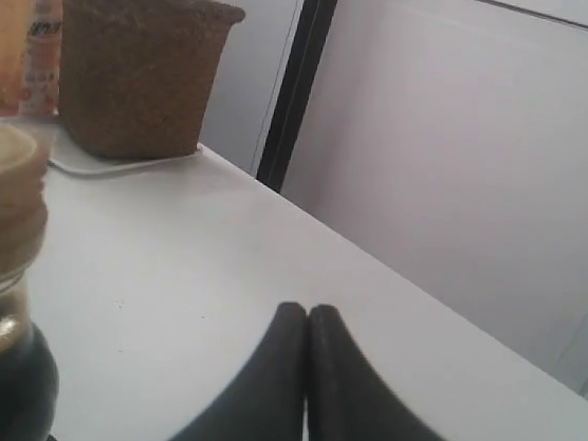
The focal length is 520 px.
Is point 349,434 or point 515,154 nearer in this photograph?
point 349,434

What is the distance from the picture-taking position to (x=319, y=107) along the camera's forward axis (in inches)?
52.01

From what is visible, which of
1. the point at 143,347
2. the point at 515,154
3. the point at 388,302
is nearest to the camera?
the point at 143,347

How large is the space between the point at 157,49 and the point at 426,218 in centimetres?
69.6

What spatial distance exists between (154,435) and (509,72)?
916mm

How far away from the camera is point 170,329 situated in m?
0.468

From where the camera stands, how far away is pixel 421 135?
113.6 cm

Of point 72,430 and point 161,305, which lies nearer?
point 72,430

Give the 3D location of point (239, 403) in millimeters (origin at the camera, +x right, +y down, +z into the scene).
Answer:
(-8, 26, 77)

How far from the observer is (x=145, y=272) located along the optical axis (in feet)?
1.750

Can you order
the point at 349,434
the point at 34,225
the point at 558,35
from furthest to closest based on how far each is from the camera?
the point at 558,35
the point at 34,225
the point at 349,434

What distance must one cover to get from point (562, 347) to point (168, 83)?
0.847 m

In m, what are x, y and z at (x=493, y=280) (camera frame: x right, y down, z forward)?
(0.407, 0.123, 1.064)

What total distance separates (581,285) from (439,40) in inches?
21.90

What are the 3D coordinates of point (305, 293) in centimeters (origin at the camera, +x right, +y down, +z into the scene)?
(1.3, 8.2, 58.8)

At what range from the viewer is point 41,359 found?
0.169m

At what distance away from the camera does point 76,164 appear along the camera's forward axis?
707 mm

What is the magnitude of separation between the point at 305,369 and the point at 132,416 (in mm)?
324

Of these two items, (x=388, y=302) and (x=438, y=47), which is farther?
(x=438, y=47)

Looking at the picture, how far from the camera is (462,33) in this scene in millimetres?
1044

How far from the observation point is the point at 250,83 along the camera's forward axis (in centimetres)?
129.8

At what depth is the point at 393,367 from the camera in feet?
1.694

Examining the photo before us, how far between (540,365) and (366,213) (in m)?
0.491
